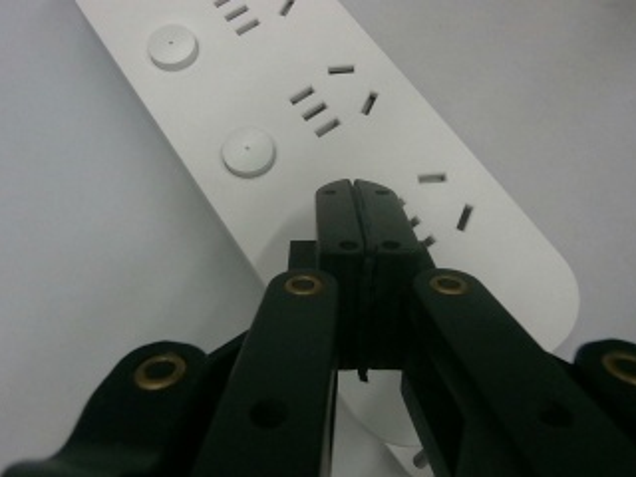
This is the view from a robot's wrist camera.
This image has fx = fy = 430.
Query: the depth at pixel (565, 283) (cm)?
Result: 10.8 cm
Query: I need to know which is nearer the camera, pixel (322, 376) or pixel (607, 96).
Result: Pixel (322, 376)
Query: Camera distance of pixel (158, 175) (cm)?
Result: 15.0 cm
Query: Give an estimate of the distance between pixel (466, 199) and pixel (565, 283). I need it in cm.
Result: 3.2 cm
